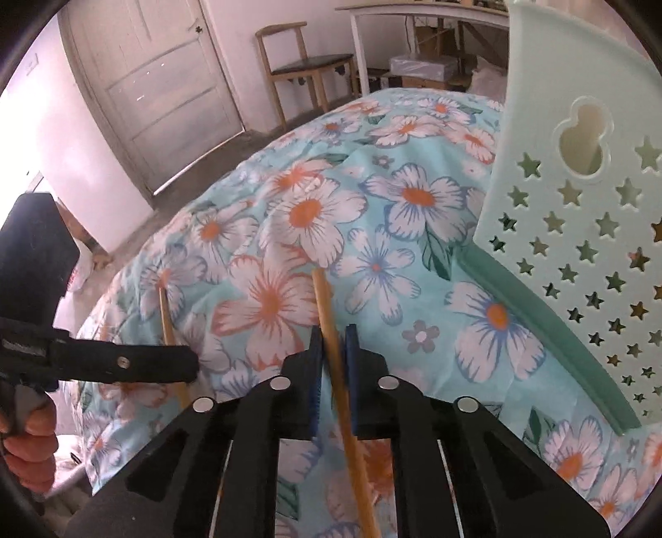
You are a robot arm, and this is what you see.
[INFO] farther of the wooden chair at <301, 66> and the spot at <272, 298>: the wooden chair at <301, 66>
[INFO] the spot at <227, 212> depth beyond the spot at <420, 318>: 0.054 m
[INFO] depth to the spot at <345, 481>: 0.080 m
[INFO] lens-to-spot at <133, 294> distance: 0.156 m
[INFO] the spot at <387, 243> observed depth: 0.135 m
[INFO] lens-to-spot at <228, 88> distance: 1.232 m
[INFO] 3D distance between the spot at <227, 212> and the wooden chair at <301, 66>: 1.332 m
